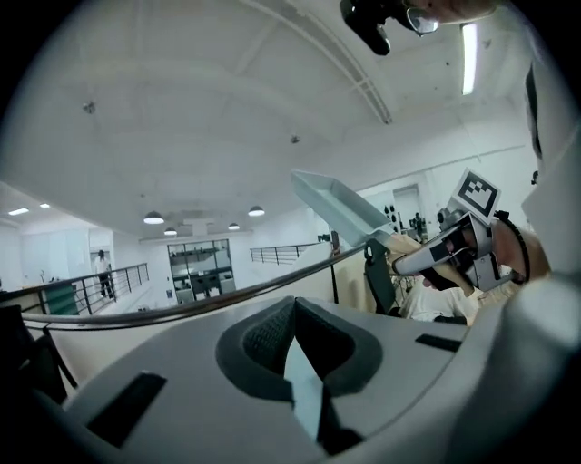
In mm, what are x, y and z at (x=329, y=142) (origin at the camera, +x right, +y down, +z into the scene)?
(978, -2304, 3209)

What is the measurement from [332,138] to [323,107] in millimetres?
1070

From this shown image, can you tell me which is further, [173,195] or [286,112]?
[173,195]

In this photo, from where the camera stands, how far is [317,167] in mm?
3634

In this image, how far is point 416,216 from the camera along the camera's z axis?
3.628 meters

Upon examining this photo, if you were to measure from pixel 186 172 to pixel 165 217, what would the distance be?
315.3 cm

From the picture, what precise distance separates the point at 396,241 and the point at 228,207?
21.614ft

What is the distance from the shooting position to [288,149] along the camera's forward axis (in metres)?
3.293

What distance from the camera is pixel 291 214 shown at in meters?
5.142

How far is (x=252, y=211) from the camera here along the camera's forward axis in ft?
13.923

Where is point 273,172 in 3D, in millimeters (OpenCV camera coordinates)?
(-614, -1906, 4359)

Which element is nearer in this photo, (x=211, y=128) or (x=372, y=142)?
(x=211, y=128)

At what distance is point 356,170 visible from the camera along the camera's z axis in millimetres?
2937

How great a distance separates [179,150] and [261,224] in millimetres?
4378

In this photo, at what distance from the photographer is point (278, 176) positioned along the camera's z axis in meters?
4.648

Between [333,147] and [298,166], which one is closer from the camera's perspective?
[333,147]

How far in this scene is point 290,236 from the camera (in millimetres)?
5309
